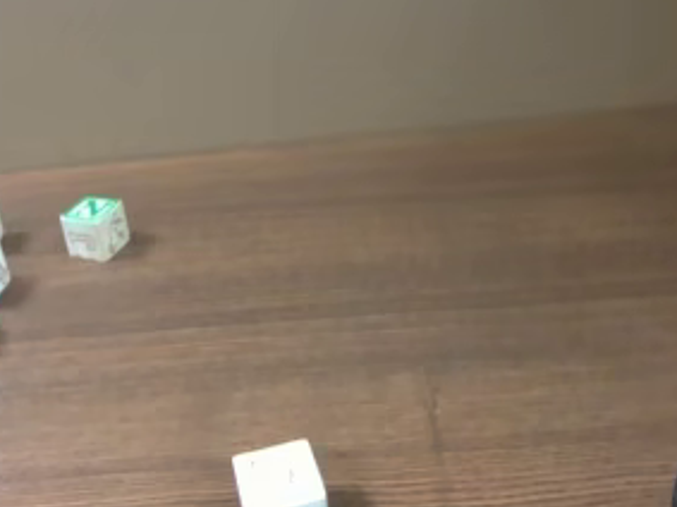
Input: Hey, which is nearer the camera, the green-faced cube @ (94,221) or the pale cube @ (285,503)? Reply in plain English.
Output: the pale cube
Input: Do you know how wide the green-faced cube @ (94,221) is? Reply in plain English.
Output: Just about 1.6 in.
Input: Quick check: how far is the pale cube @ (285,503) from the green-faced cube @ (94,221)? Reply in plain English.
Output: About 10.1 in.
